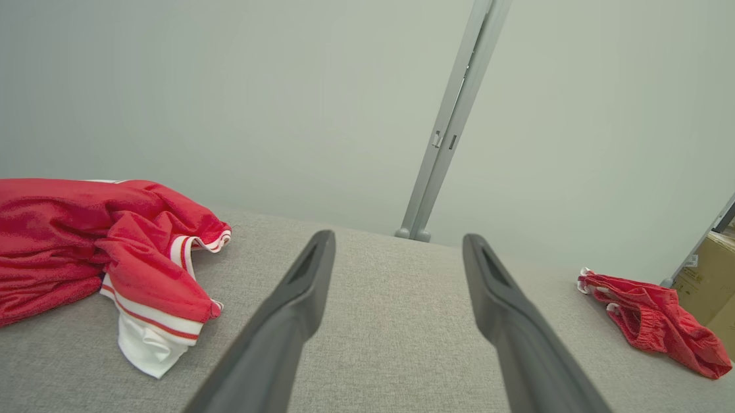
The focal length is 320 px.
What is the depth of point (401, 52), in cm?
57.9
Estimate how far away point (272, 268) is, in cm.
33.0
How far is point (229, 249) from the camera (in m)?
0.34
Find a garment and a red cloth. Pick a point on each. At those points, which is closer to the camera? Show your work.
Garment: at (60, 231), depth ≈ 22.0 cm
Red cloth: at (662, 329), depth ≈ 37.9 cm
Comparison: 22.0 < 37.9
Closer: garment
